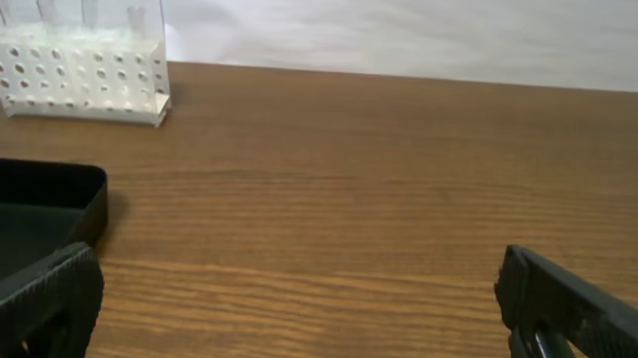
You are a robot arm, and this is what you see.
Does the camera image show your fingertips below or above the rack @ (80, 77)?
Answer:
below
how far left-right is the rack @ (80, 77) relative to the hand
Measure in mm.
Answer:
257 mm left
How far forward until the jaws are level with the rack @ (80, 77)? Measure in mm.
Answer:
321 mm
